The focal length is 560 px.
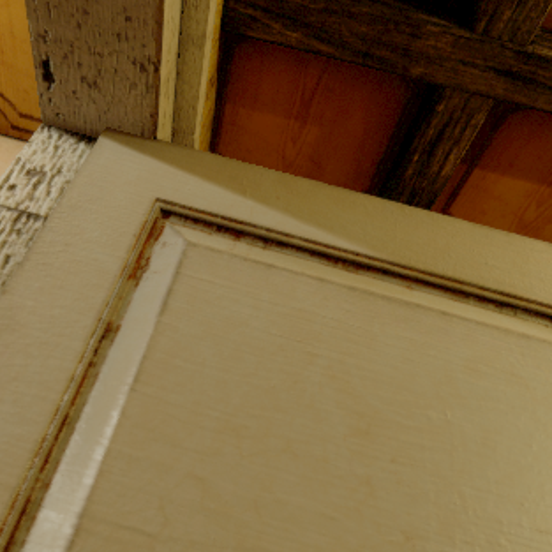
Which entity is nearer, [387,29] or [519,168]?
[387,29]

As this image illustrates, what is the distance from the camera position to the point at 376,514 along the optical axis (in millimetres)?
676

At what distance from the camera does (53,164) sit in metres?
0.95

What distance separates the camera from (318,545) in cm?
64

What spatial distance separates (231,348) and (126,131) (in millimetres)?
473

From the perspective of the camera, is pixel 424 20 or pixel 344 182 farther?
pixel 344 182

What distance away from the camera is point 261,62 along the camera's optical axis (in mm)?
1725

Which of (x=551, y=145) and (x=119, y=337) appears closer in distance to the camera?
(x=119, y=337)

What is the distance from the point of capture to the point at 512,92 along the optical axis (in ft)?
5.09

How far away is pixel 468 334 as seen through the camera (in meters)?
0.87

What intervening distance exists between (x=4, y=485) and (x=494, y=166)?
1.72 m

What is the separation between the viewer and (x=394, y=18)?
145 cm

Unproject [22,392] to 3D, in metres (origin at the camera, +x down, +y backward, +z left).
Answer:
(0.14, -0.67, 0.31)

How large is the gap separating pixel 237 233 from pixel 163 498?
1.43 feet

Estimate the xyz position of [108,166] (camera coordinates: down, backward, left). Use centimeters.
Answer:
(-19, -93, 29)

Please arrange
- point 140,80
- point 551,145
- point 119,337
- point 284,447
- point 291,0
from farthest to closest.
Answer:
point 551,145, point 291,0, point 140,80, point 119,337, point 284,447

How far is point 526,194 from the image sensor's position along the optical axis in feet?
6.38

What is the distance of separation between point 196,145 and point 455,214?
3.85 ft

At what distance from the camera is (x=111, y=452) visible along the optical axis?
2.13 ft

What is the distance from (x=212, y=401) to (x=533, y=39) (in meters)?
1.31

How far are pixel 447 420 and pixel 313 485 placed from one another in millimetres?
210

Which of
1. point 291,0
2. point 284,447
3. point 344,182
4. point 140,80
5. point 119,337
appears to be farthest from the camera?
point 344,182

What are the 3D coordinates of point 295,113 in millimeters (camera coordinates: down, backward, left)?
(-533, -1845, -55)
